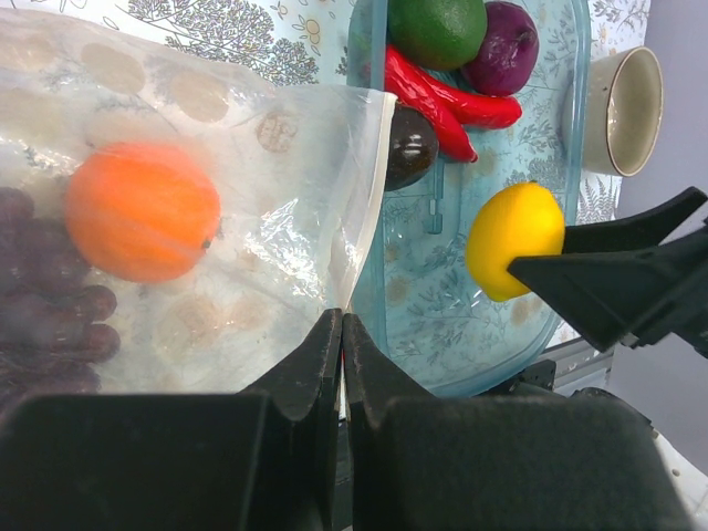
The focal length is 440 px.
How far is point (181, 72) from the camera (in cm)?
26.6
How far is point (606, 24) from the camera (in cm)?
54.1
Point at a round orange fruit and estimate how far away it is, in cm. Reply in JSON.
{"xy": [139, 210], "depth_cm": 20.3}
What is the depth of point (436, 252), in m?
0.43
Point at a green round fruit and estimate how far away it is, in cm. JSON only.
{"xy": [437, 27], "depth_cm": 31.5}
